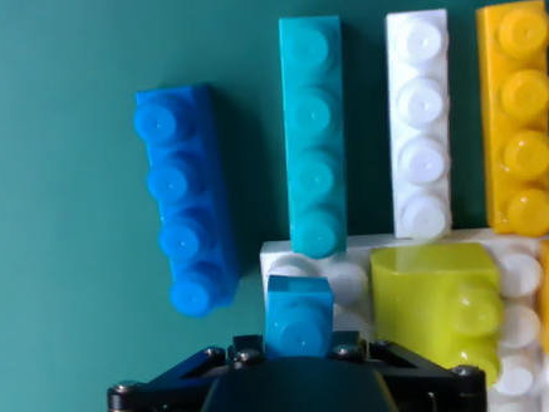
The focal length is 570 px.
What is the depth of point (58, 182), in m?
0.358
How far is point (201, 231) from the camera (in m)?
0.301
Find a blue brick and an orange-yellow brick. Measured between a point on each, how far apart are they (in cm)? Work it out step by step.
Blue brick: pixel (173, 121), depth ≈ 28.4 cm
Orange-yellow brick: pixel (514, 24), depth ≈ 28.6 cm
Gap in the image plane ≈ 17.8 cm
Depth gap = 28.6 − 28.4 = 0.2 cm
Distance = √(gap in the image plane² + depth gap²) = √(17.8² + 0.2²) = 17.8 cm
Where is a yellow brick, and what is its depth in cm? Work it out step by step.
Pixel: (436, 280)
Opposite edges: (376, 319), (501, 310)
Size in pixels = √((501 − 376)² + (319 − 310)²) = 125 px
Real size ≈ 6.6 cm
Depth = focal length × real size / size in pixels = 570 × 6.6 / 125 = 30.1 cm
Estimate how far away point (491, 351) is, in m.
0.292
